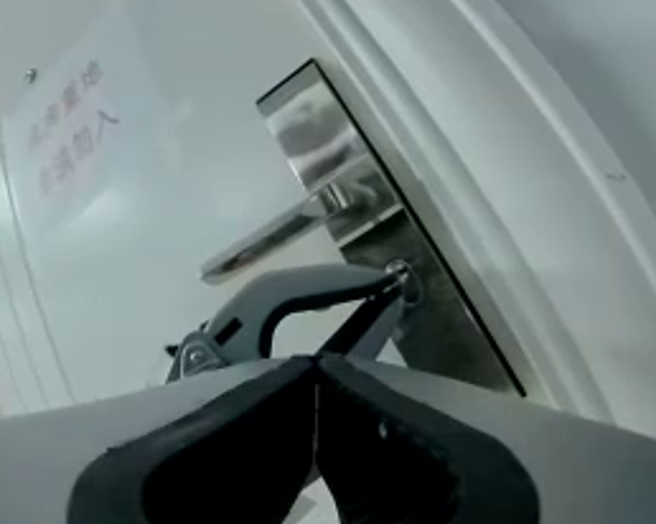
[INFO] measured depth of the lock plate at x=336, y=171: 12 in.
[INFO] measured depth of the spot at pixel x=250, y=189: 13 in.
[INFO] measured depth of the spot at pixel x=19, y=136: 18 in.
